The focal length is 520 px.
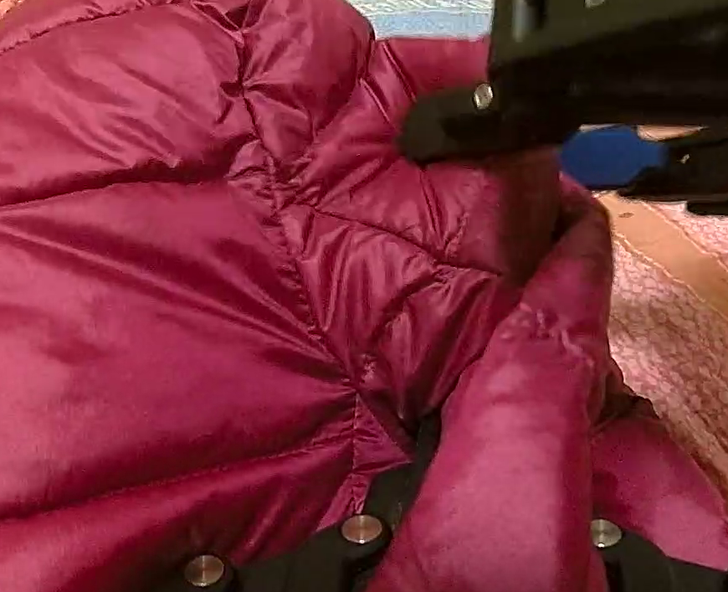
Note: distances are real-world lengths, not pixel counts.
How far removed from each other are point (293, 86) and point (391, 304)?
58mm

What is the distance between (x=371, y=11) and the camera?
508 millimetres

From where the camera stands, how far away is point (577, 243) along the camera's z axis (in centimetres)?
11.5

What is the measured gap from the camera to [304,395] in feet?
0.342

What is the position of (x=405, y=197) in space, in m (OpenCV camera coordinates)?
(0.009, -0.022, 0.114)

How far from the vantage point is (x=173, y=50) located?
11.1 cm

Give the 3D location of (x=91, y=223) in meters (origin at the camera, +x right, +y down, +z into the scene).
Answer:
(-0.060, -0.015, 0.100)

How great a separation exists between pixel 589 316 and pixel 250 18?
4.42 inches

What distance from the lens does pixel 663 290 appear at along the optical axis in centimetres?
17.8

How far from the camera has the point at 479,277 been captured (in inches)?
4.13

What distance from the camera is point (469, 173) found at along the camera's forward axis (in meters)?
0.112

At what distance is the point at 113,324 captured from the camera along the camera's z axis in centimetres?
9.4

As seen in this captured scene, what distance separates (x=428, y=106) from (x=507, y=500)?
0.084 metres

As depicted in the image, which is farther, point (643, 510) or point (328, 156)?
point (328, 156)

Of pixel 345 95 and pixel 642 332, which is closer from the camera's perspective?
pixel 345 95

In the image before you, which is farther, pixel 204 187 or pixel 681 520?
pixel 204 187

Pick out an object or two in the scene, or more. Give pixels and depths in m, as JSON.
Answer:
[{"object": "magenta puffer jacket", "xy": [136, 265], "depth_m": 0.101}]

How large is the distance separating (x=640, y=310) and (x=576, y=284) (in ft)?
0.279
